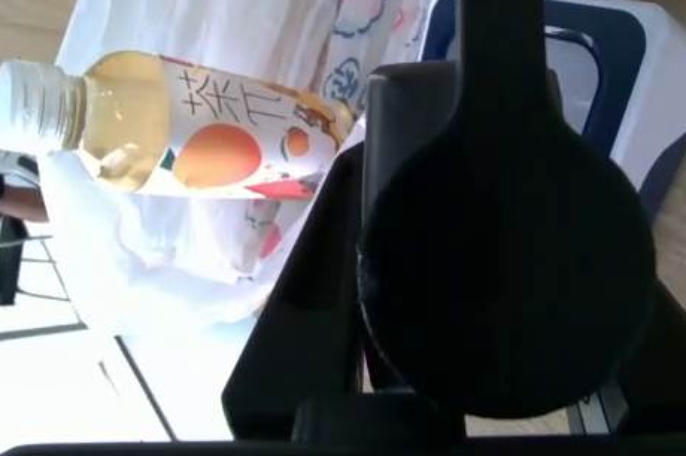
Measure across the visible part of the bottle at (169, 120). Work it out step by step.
Actual size ≈ 6.7 cm
Edges: (151, 193), (184, 61)
Apparent size = √((184 − 151)² + (193 − 61)²) = 136 px
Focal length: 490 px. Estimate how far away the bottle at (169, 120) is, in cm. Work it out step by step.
Depth = focal length × actual size ÷ apparent size = 490 × 6.7 ÷ 136 = 24.1 cm
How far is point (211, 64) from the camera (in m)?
0.334
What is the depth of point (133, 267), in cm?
32.4
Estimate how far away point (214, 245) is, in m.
0.372
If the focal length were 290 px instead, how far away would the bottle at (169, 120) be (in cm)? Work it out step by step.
Depth = focal length × actual size ÷ apparent size = 290 × 6.7 ÷ 136 = 14.3 cm
